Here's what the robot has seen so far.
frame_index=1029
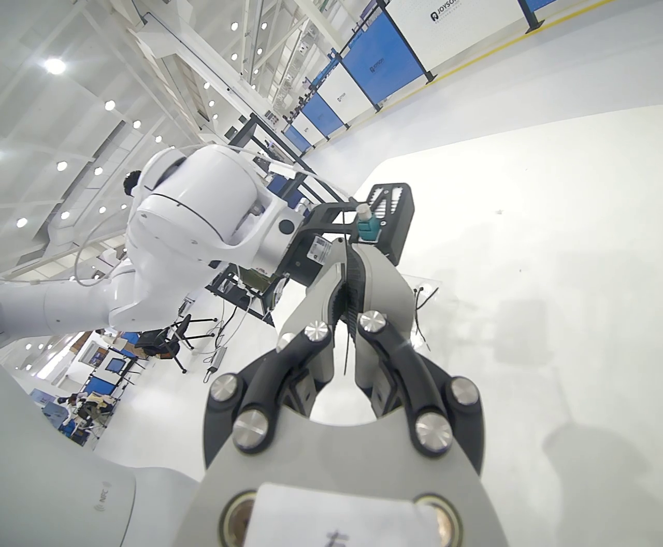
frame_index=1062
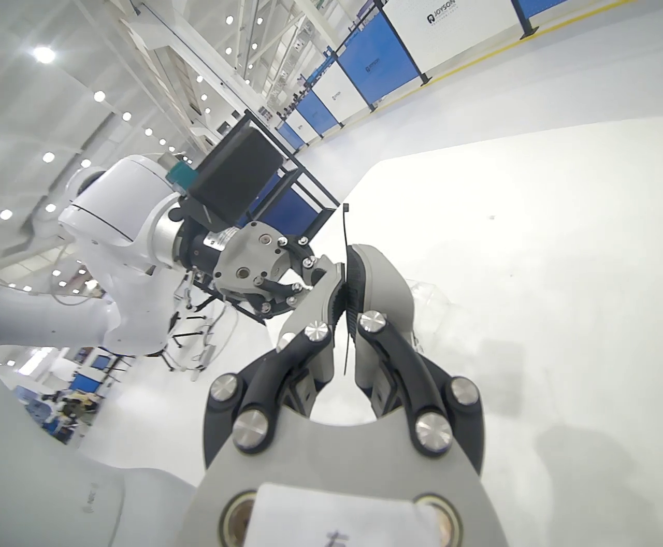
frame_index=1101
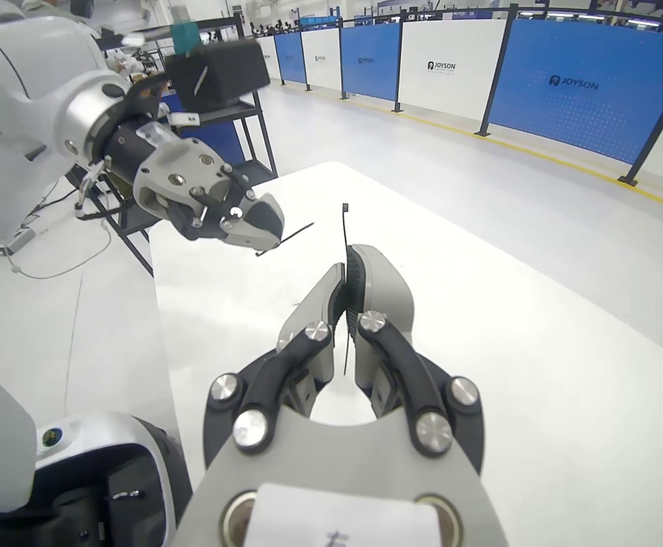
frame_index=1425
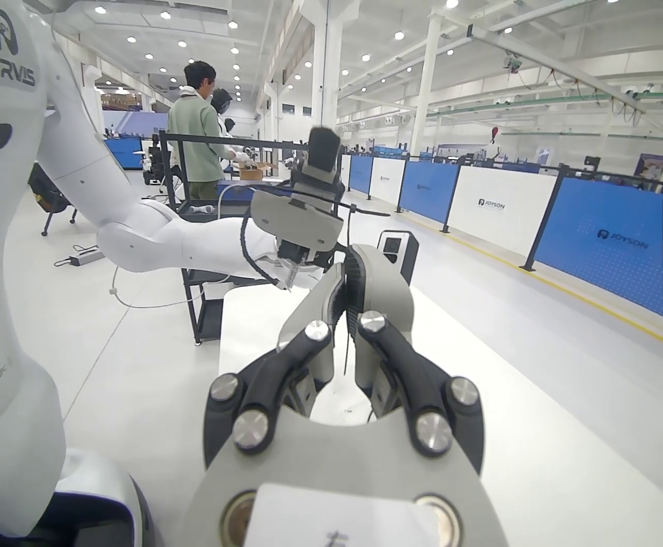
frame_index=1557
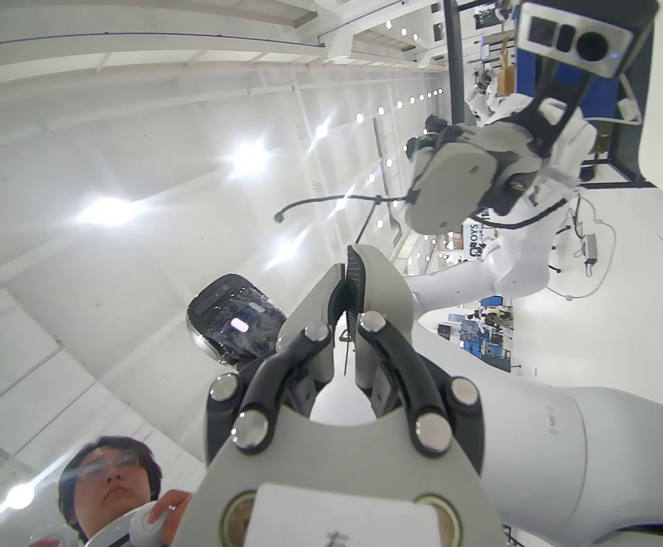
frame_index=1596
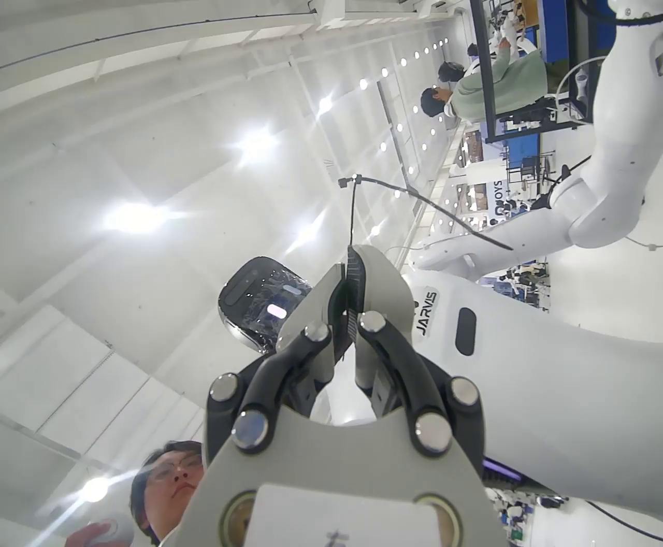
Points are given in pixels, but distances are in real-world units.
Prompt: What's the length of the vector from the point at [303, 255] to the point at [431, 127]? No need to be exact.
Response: 544 cm

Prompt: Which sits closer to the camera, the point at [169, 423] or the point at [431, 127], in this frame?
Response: The point at [169, 423]

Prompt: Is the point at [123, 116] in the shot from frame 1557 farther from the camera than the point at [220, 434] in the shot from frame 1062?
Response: Yes

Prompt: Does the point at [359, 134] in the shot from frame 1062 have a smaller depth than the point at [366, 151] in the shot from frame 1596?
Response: Yes

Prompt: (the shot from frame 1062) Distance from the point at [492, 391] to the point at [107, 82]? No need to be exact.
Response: 628 cm

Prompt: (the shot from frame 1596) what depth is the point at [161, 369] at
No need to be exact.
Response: 410 cm

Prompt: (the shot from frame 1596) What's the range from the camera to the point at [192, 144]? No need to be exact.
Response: 387 cm

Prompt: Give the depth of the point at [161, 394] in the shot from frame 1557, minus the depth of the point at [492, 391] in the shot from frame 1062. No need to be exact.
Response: 380 cm

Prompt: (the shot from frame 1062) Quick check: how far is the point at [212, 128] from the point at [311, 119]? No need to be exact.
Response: 233 cm

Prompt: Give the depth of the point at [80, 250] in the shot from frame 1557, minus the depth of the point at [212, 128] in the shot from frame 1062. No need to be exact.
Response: -213 cm

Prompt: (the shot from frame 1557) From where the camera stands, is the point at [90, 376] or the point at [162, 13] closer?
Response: The point at [162, 13]

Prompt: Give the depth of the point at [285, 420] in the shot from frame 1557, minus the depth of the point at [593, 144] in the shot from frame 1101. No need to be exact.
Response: -196 cm

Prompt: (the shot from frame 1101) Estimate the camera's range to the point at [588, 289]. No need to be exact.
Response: 123 cm

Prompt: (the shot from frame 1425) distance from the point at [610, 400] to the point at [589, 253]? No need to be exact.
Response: 163 cm

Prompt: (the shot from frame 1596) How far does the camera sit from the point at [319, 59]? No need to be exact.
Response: 494 cm

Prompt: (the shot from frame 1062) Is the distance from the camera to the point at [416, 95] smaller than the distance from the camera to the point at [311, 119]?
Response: Yes

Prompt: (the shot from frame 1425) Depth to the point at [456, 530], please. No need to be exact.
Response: 4 cm

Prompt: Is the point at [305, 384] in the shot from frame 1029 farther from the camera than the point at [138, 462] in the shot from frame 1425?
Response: No

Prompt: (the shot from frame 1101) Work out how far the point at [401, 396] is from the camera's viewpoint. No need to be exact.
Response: 7 cm

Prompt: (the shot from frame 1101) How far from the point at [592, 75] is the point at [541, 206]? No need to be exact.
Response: 122 cm

